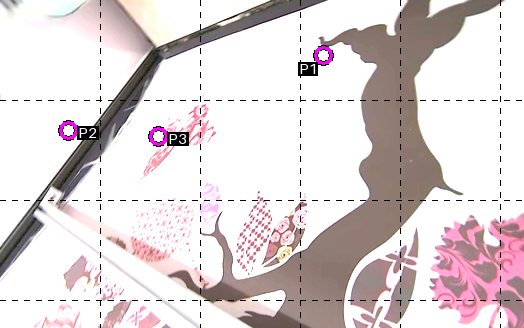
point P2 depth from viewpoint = 71.2 cm
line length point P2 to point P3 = 25.6 cm
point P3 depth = 63.2 cm
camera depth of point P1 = 46.3 cm
